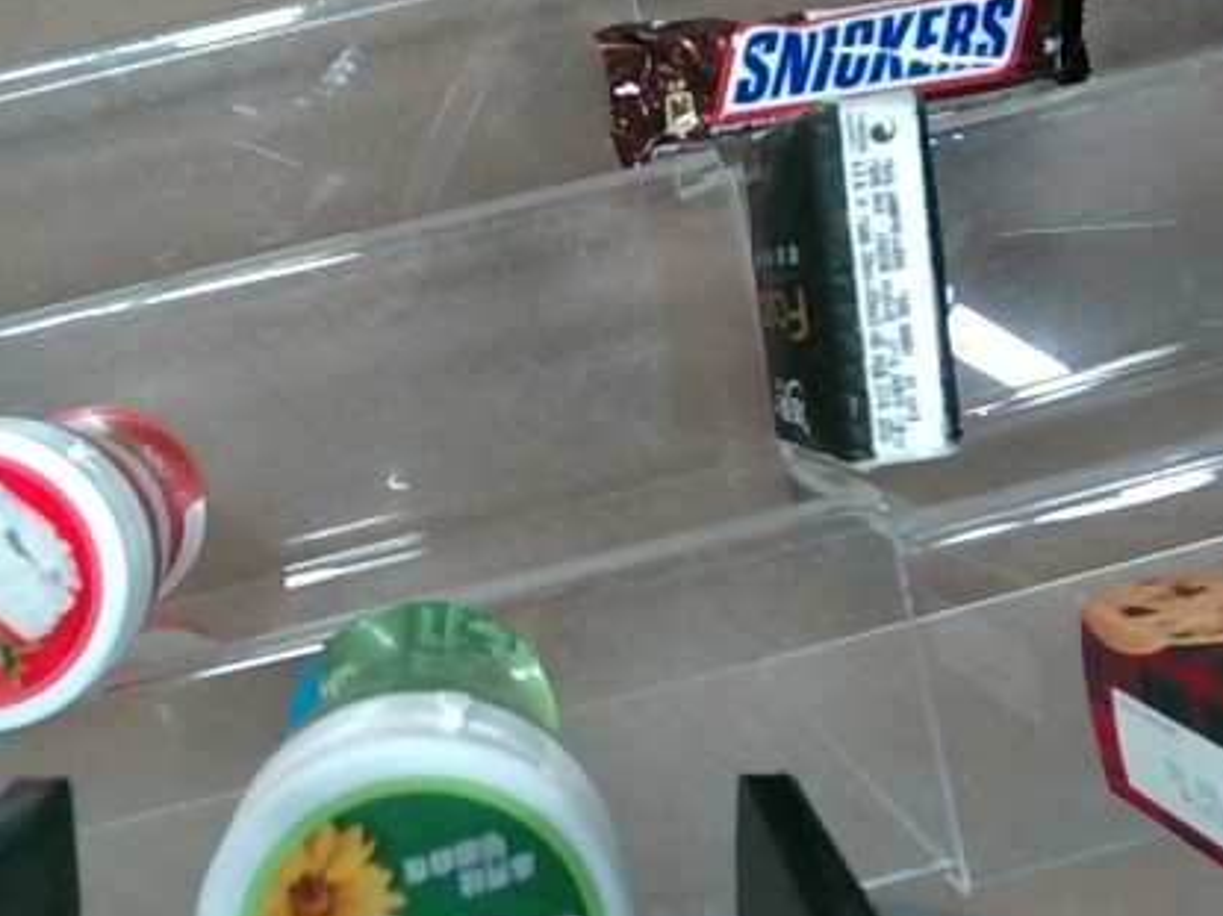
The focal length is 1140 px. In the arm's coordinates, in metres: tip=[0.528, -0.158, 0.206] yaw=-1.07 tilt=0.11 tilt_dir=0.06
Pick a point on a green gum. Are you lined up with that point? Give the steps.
Green gum: at (419, 902)
Spot straight below the gripper: (411, 789)
Error right in the picture ≈ 0.002 m
Error up in the picture ≈ -0.008 m
Picture right, in the arm's axes = (cos(yaw), sin(yaw)) = (cos(-1.07), sin(-1.07)) = (0.480, -0.877)
Picture up, in the arm's axes = (-sin(yaw), cos(yaw)) = (0.877, 0.480)
Move = error right × picture right + error up × picture up = 0.002 × (0.480, -0.877) + (-0.008) × (0.877, 0.480) = (-0.006, -0.006) m
Target = tip + move = (0.528, -0.158) + (-0.006, -0.006) = (0.522, -0.164) m
Distance to move = √((-0.006)² + (-0.006)²) = 0.008 m
Lined up (within 0.02 m)? 0.008 < 0.02, so yes
